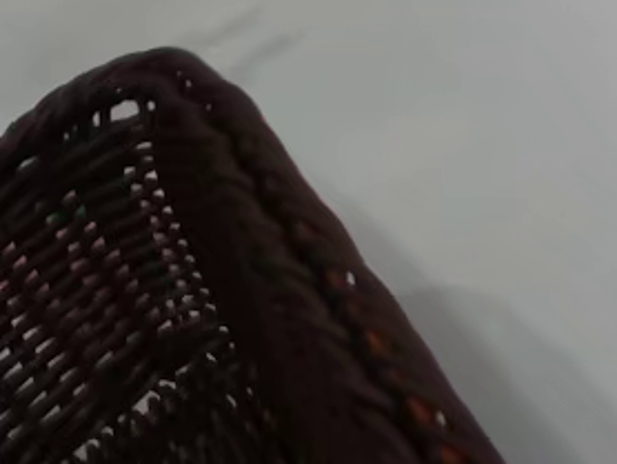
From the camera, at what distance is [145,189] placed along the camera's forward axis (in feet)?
1.55

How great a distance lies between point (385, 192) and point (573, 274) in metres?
0.10

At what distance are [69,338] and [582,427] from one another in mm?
178

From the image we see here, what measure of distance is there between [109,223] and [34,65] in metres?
0.31

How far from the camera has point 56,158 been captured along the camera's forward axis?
0.45 m

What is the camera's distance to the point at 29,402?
0.48 metres

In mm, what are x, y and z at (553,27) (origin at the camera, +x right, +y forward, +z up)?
(106, 582, 88)

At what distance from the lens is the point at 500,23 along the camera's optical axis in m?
0.60

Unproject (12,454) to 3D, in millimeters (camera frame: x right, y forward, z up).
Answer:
(-104, 476, -78)

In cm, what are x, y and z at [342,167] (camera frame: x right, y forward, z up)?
(1.4, 56.4, 2.7)

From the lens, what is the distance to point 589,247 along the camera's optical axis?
472 millimetres

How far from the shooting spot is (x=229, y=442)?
1.505ft

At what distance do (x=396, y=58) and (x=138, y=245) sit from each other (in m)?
0.19

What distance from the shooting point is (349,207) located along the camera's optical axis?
1.774 ft

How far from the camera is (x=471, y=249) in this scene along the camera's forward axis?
0.49 metres

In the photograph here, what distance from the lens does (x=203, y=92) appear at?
0.41 metres

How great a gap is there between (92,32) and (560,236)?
14.43 inches

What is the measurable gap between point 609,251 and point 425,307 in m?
0.07
